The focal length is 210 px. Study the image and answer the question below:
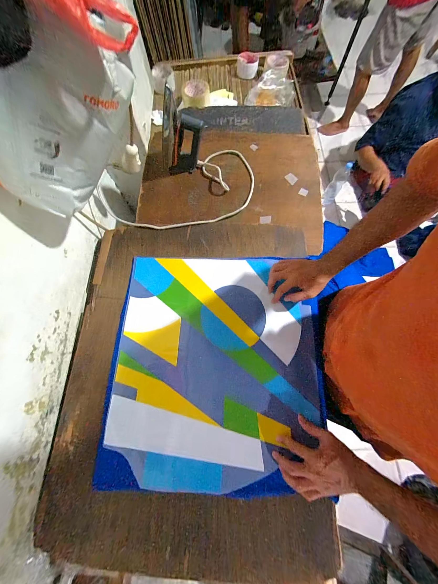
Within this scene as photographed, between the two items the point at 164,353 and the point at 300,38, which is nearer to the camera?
the point at 164,353

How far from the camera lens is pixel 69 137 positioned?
319mm

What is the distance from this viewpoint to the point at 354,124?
1803mm

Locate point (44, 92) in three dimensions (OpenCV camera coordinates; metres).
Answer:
(-0.224, -0.257, 0.269)

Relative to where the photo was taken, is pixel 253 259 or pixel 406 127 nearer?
pixel 253 259

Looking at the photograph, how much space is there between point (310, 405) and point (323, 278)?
291mm

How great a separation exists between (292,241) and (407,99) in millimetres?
1386

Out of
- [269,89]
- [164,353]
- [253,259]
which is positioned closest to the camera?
[164,353]

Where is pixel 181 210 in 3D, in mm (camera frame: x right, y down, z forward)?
(-117, -258, 661)

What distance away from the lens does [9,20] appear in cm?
20.4

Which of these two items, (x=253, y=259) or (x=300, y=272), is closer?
(x=300, y=272)

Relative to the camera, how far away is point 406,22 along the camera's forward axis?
45.12 inches

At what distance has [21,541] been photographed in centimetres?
41.5

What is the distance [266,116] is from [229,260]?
587 mm

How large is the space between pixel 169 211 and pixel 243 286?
340 mm

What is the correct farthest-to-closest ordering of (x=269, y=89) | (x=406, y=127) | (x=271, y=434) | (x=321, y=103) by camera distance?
(x=321, y=103) → (x=406, y=127) → (x=269, y=89) → (x=271, y=434)

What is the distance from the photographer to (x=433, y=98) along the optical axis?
3.753ft

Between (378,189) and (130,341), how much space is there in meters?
1.557

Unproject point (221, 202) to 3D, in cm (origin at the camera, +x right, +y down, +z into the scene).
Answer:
(0.9, -28.9, 67.3)

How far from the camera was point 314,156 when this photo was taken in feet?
2.251

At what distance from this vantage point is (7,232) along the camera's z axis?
40.8 cm

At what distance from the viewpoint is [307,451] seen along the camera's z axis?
413 mm

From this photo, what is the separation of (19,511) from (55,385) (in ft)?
0.761
